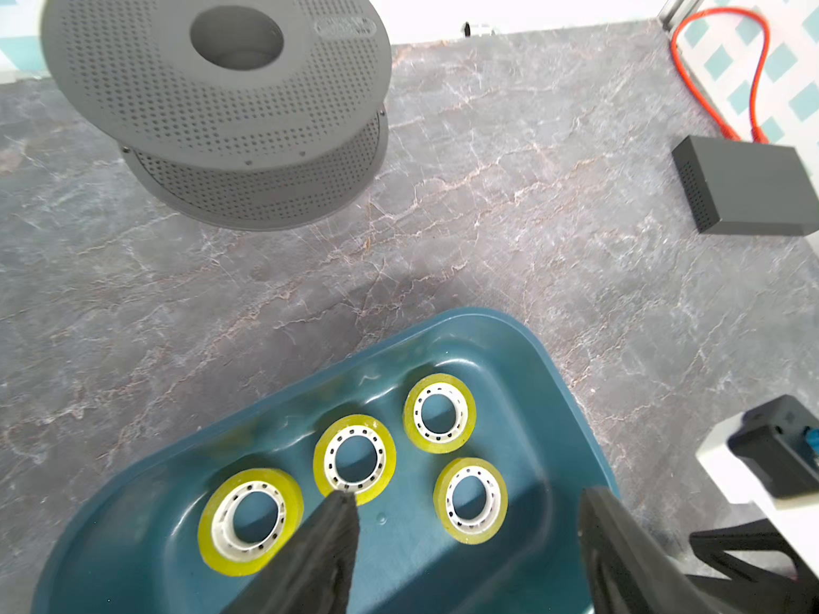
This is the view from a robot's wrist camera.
If a waterline drawn on the image rose steadily from its bottom edge, which of the tape roll near (236,557) or the yellow roll near (438,384) would it reach last?
A) the tape roll
B) the yellow roll
B)
Turn the image upside down: which of the grey spool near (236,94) or the tape roll near (236,557) would now appear higher?
A) the tape roll
B) the grey spool
A)
If a person has spotted the yellow roll near (438,384), is looking rightward in the picture the right advice for finding the grey spool?
A) no
B) yes
A)
Scanning this photo from bottom to top, which of the grey spool or the yellow roll near (438,384) do you reach last?
A) the yellow roll
B) the grey spool
B)
If one arm comes in from the left edge of the photo and another from the right, which arm is nearer to the grey spool, right or left?
A) right
B) left
B)
